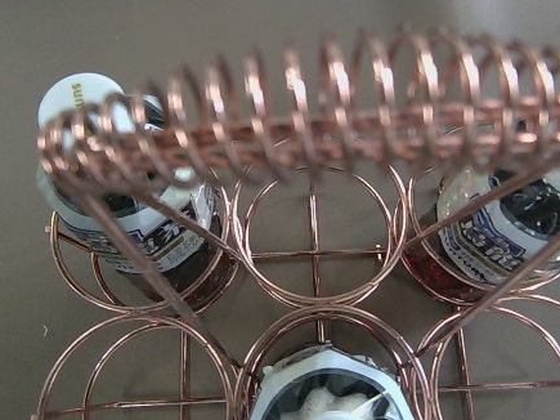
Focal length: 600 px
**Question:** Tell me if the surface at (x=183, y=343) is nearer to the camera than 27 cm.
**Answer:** no

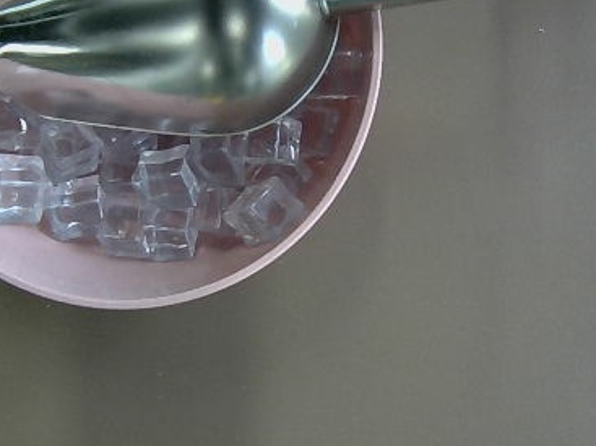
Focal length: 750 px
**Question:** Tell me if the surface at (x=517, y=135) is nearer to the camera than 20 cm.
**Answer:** no

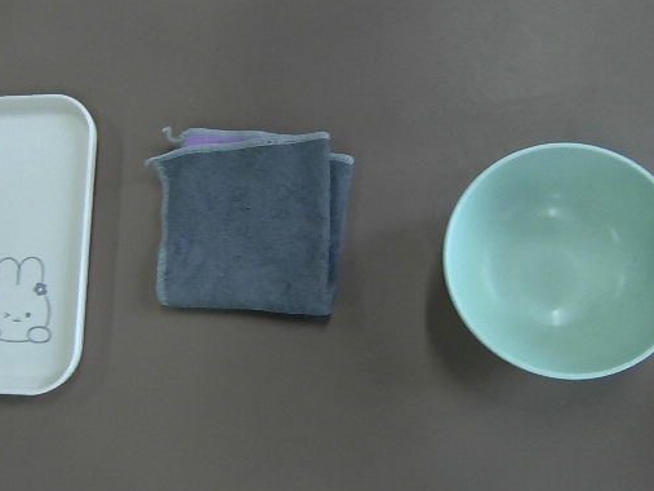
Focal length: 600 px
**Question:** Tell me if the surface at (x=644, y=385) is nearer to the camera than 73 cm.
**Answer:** yes

